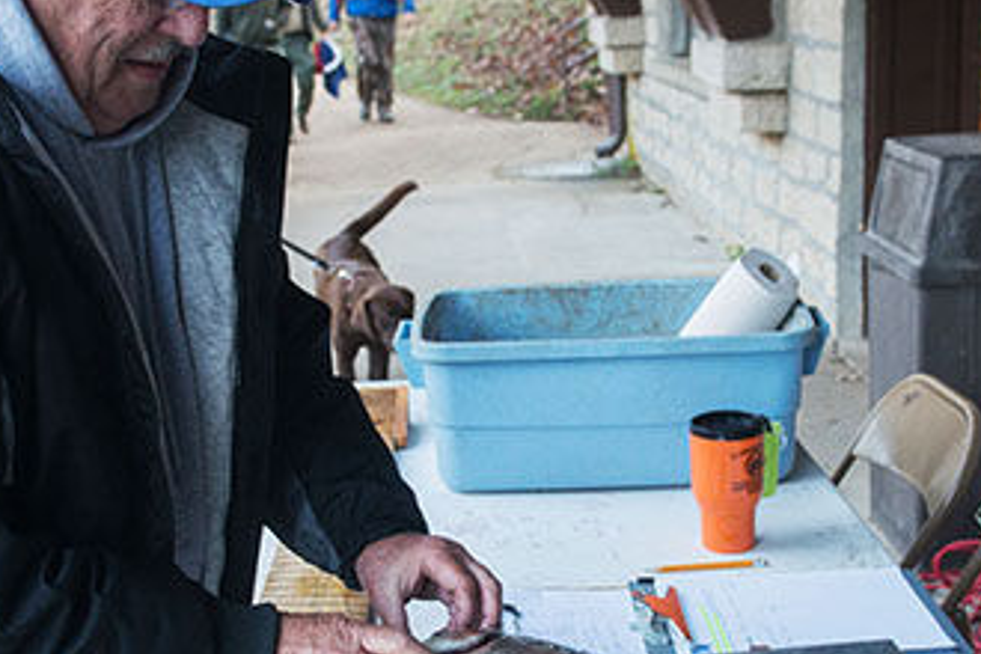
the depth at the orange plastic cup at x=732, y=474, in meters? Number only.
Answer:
2.269
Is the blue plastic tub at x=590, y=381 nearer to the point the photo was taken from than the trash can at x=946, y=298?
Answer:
yes
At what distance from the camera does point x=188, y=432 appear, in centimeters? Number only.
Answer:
184.2
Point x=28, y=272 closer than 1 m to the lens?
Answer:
no
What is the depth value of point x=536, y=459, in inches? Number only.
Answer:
98.4
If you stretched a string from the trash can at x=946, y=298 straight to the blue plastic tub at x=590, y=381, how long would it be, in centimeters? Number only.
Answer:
109.3
